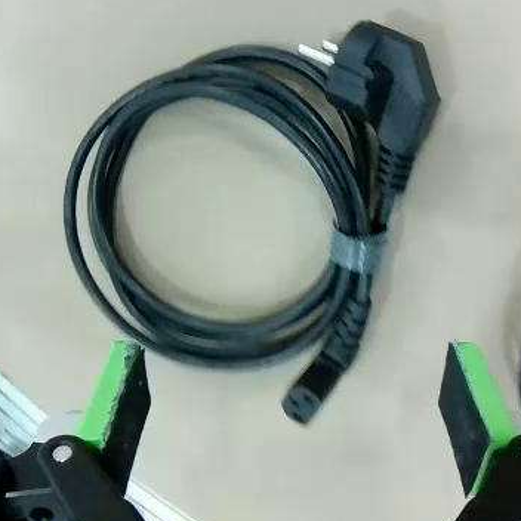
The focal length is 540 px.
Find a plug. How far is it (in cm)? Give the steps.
Position in the image: (382, 83)
Edge pixels: (354, 116), (431, 71)
Apparent span = √((431 - 354)² + (116 - 71)²) = 89 px
Real span ≈ 3.3 cm
Depth = focal length · real span / apparent span = 540 · 3.3 / 89 = 20.0 cm
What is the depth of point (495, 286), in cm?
21.3
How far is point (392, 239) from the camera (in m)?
0.224
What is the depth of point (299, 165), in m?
0.231
